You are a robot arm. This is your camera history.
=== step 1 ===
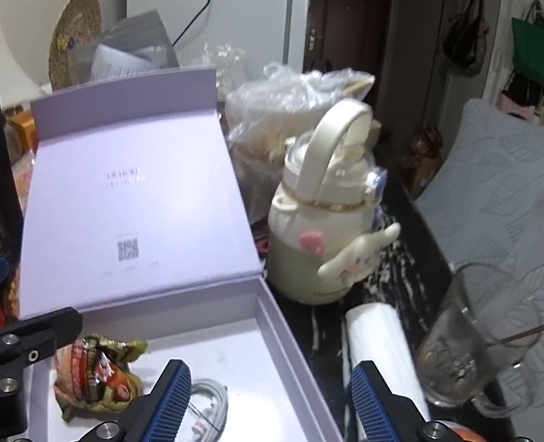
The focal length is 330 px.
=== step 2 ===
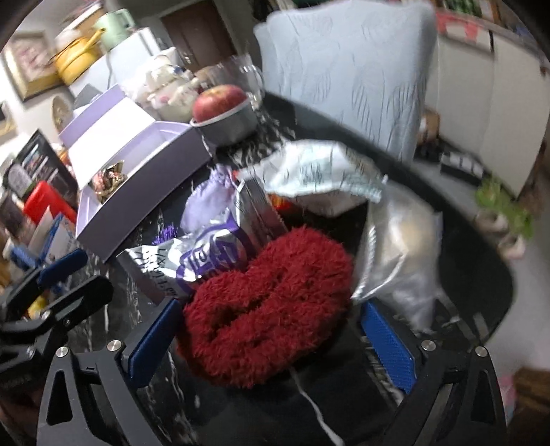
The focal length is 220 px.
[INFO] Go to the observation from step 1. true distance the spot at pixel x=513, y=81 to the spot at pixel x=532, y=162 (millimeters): 1231
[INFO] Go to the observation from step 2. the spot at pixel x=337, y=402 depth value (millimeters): 91
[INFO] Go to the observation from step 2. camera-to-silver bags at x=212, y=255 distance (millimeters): 126
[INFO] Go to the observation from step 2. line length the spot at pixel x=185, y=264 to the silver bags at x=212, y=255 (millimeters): 21
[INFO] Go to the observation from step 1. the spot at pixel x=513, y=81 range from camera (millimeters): 1266
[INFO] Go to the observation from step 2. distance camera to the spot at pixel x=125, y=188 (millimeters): 225
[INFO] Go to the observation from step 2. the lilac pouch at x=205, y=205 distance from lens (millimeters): 172
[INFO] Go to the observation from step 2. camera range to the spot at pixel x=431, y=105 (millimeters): 1058
